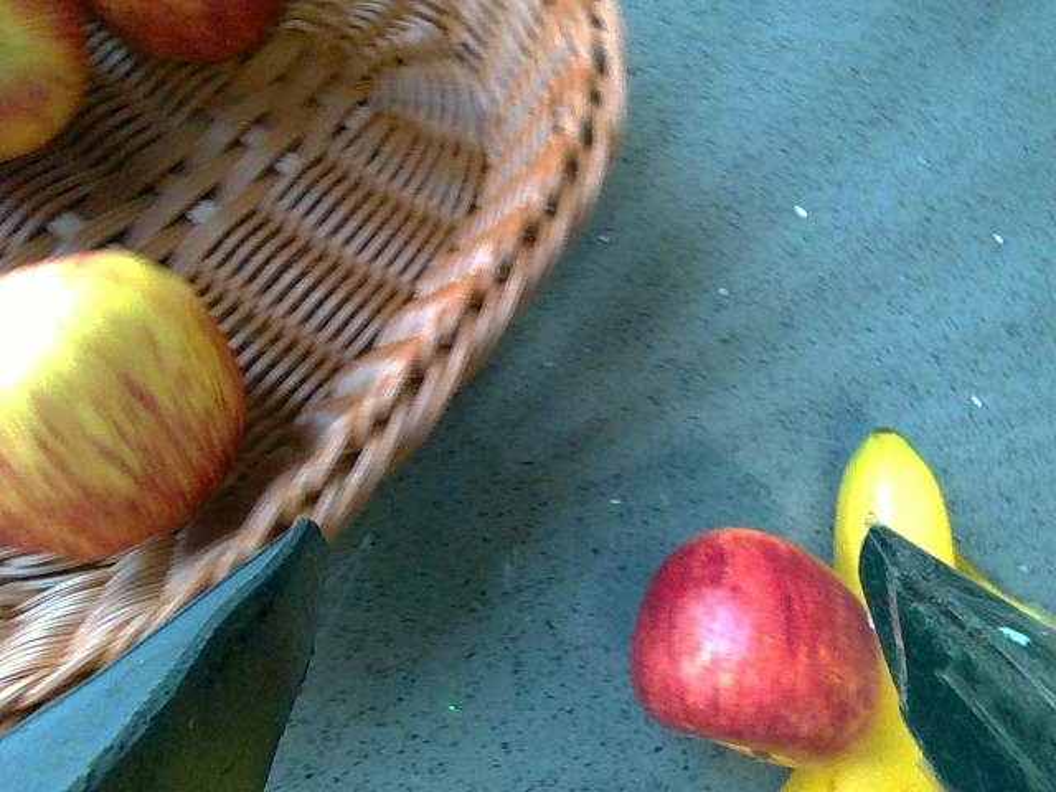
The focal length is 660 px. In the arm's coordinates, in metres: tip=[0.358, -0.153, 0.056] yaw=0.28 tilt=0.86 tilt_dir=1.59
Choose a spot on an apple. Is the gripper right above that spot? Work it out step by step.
Apple: at (122, 391)
Spot straight below the gripper: (429, 573)
Gap right in the picture ≈ -0.084 m
Gap up in the picture ≈ 0.034 m
Picture right, in the arm's axes = (cos(yaw), sin(yaw)) = (cos(0.28), sin(0.28)) = (0.961, 0.276)
Picture up, in the arm's axes = (-sin(yaw), cos(yaw)) = (-0.276, 0.961)
Move = gap right × picture right + gap up × picture up = -0.084 × (0.961, 0.276) + 0.034 × (-0.276, 0.961) = (-0.090, 0.009) m
Goal = tip + move = (0.358, -0.153) + (-0.090, 0.009) = (0.268, -0.144) m
Length of the move = √((-0.090)² + 0.009²) = 0.090 m
Lined up (within 0.02 m)? 0.090 ≥ 0.02, so no
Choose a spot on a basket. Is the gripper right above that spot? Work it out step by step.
Basket: at (365, 185)
Spot straight below the gripper: (429, 573)
Gap right in the picture ≈ -0.036 m
Gap up in the picture ≈ 0.134 m
Picture right, in the arm's axes = (cos(yaw), sin(yaw)) = (cos(0.28), sin(0.28)) = (0.961, 0.276)
Picture up, in the arm's axes = (-sin(yaw), cos(yaw)) = (-0.276, 0.961)
Move = gap right × picture right + gap up × picture up = -0.036 × (0.961, 0.276) + 0.134 × (-0.276, 0.961) = (-0.072, 0.119) m
Goal = tip + move = (0.358, -0.153) + (-0.072, 0.119) = (0.286, -0.034) m
Length of the move = √((-0.072)² + 0.119²) = 0.139 m
Lined up (within 0.02 m)? 0.139 ≥ 0.02, so no
